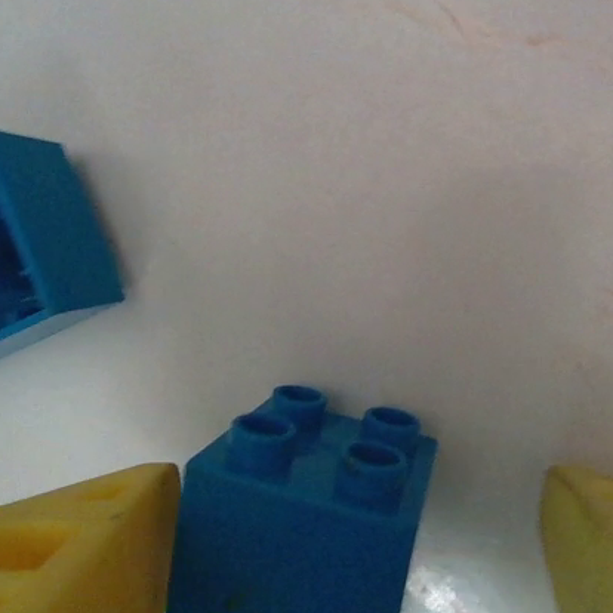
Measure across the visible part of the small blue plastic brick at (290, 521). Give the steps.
Actual span ≈ 3.1 cm
Opposite edges: (180, 505), (413, 539)
Span in pixels = sqrt((413 - 180)^2 + (539 - 505)^2) = 235 px
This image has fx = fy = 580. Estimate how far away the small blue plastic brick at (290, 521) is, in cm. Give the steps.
Depth = focal length * actual span / span in pixels = 580 * 3.1 / 235 = 7.7 cm
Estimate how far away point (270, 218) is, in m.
0.103
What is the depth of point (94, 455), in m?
0.116
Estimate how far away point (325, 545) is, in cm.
7.3
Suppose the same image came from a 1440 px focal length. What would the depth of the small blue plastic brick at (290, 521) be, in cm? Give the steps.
Depth = focal length * actual span / span in pixels = 1440 * 3.1 / 235 = 19.0 cm
